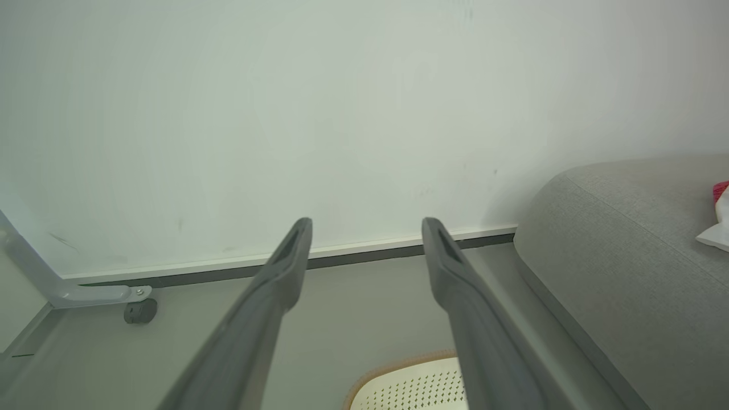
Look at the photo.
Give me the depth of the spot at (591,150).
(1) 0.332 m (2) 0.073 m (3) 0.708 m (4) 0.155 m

(3)

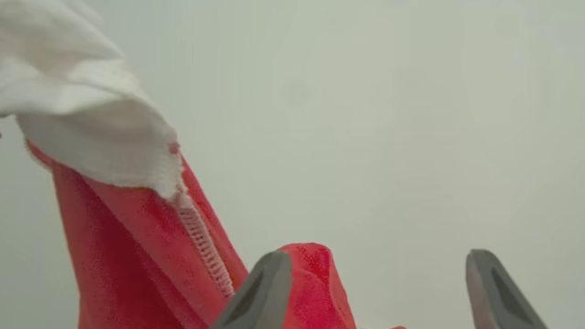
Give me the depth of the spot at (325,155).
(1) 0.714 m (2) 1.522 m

(1)

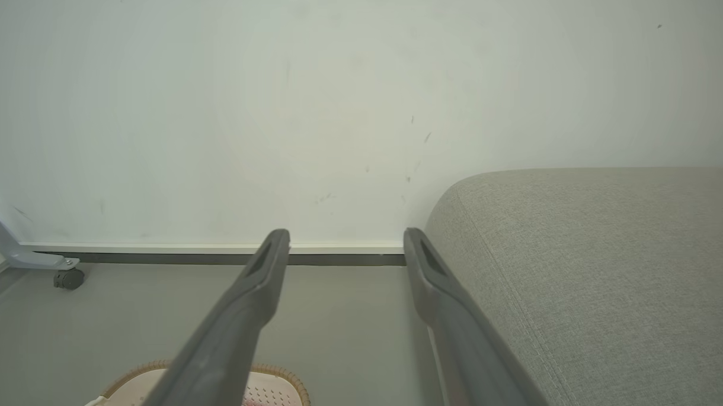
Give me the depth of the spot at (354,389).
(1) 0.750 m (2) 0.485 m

(2)

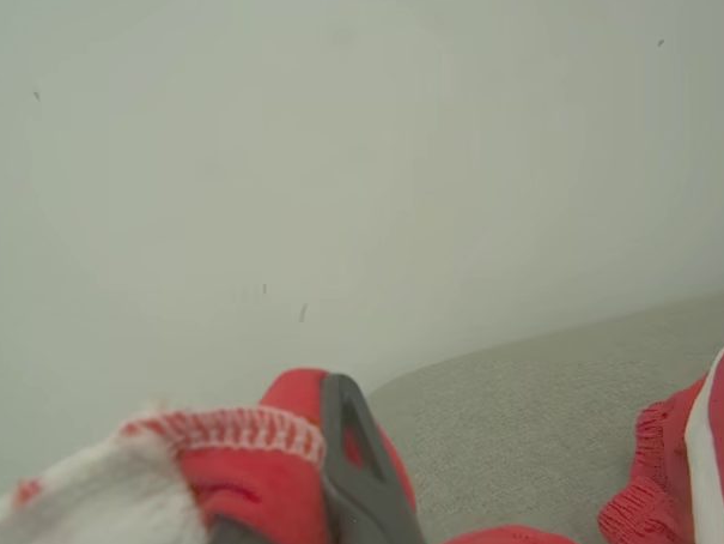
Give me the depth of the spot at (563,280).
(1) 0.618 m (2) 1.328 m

(1)

